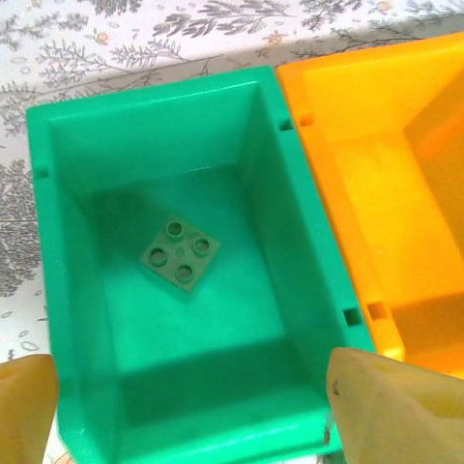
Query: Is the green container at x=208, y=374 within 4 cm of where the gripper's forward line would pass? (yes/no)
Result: No
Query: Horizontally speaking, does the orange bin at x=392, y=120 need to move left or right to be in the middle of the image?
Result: Left
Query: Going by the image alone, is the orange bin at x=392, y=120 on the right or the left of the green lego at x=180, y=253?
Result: Right
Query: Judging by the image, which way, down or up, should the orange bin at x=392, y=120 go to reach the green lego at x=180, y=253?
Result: Down
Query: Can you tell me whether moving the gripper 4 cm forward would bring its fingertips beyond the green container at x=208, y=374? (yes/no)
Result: No
